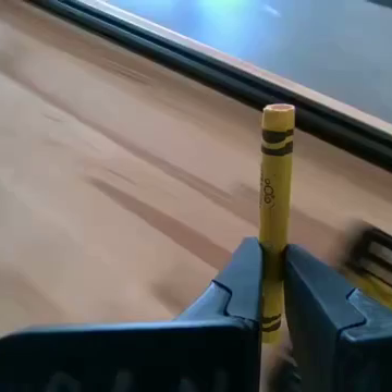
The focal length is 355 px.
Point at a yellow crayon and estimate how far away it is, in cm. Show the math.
Position in the image: (275, 186)
Edges: (271, 343), (278, 103)
Span in pixels = sqrt((278 - 271)^2 + (343 - 103)^2) = 240 px
Real span ≈ 7.0 cm
Depth = focal length * real span / span in pixels = 355 * 7.0 / 240 = 10.4 cm
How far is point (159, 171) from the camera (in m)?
0.31
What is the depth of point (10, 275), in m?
0.28
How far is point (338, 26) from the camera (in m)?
1.55
